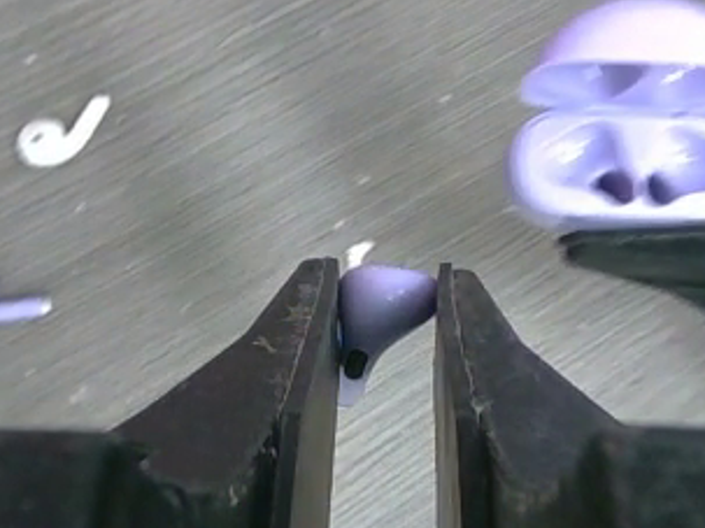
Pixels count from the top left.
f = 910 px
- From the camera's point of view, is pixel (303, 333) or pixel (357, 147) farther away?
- pixel (357, 147)
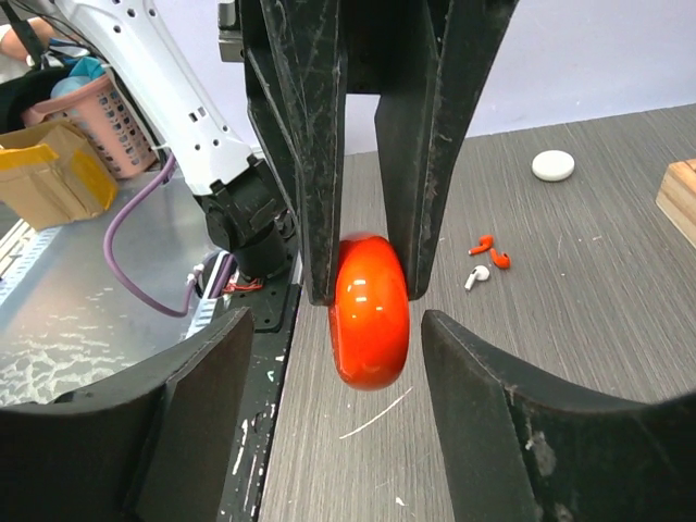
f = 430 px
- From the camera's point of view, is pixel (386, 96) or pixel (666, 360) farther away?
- pixel (666, 360)
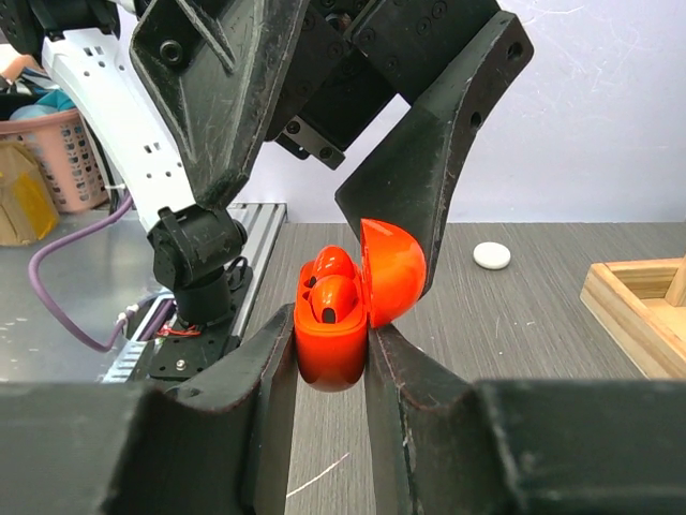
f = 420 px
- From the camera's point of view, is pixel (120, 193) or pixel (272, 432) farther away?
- pixel (120, 193)
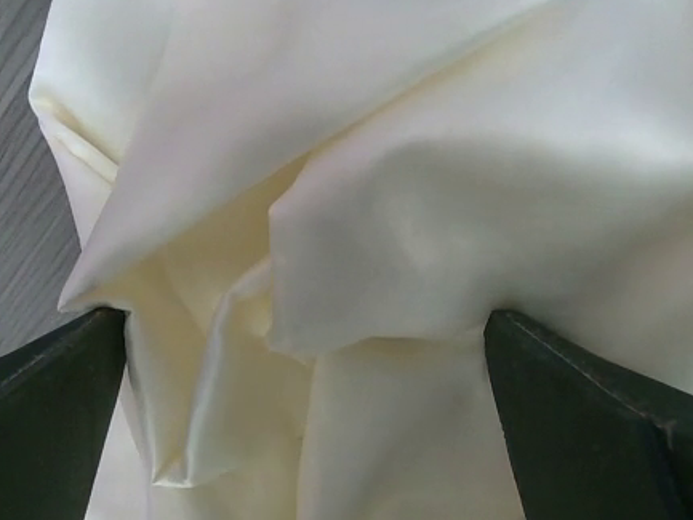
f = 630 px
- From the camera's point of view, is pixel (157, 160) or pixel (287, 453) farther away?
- pixel (287, 453)
